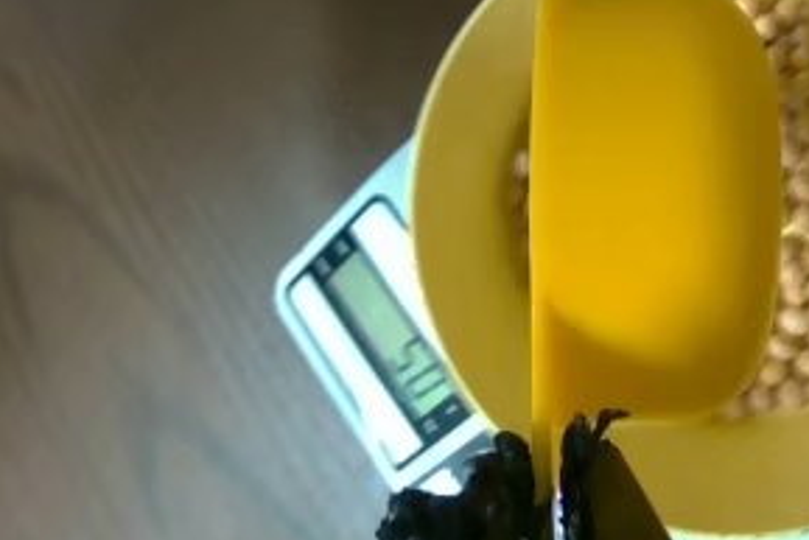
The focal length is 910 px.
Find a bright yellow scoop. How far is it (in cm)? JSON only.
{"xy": [653, 79], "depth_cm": 11.2}
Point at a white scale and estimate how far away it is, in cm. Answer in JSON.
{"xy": [348, 283], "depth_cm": 27.8}
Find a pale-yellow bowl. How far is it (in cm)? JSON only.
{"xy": [765, 474], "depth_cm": 18.3}
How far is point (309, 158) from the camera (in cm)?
30.2
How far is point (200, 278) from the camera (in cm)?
32.4
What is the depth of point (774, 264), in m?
0.114
